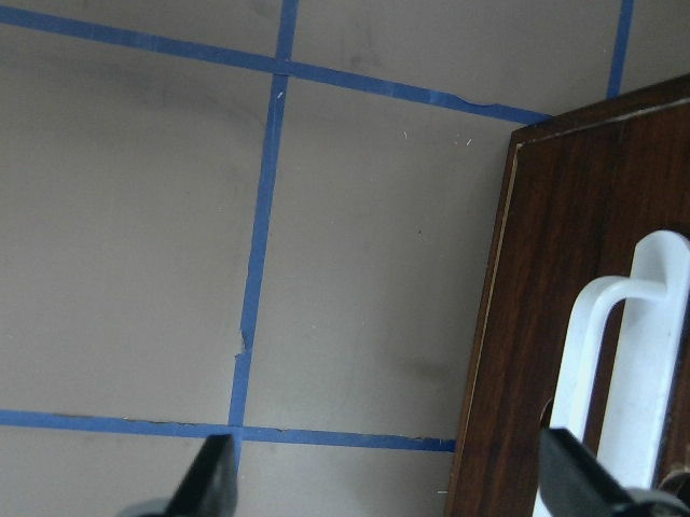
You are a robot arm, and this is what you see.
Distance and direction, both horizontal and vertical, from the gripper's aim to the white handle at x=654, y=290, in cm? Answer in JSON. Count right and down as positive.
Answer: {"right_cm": 10.8, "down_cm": -4.3}
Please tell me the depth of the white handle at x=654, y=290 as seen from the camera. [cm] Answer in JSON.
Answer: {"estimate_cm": 19.5}
